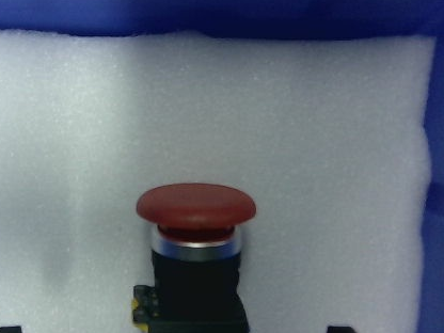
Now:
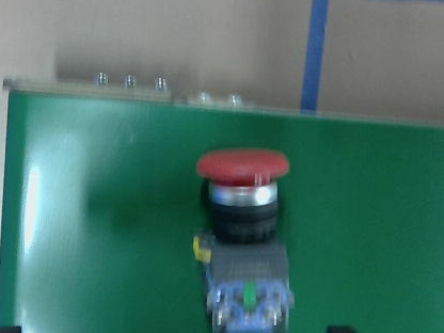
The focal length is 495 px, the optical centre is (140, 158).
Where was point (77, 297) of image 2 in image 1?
out of view
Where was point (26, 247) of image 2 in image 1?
out of view
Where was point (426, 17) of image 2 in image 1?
out of view
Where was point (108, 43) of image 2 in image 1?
out of view
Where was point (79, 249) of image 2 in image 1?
out of view
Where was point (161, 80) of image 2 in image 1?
out of view
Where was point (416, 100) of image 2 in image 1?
out of view
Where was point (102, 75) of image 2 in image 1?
out of view
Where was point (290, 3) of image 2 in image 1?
out of view
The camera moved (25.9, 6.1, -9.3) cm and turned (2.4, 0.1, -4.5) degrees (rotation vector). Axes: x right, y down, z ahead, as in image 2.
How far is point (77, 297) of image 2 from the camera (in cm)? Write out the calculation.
Same point in image 1: out of view, so can't triangulate
Depth ≈ 24.2 cm
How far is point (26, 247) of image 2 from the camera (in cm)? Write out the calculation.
Same point in image 1: out of view, so can't triangulate
Depth ≈ 24.0 cm
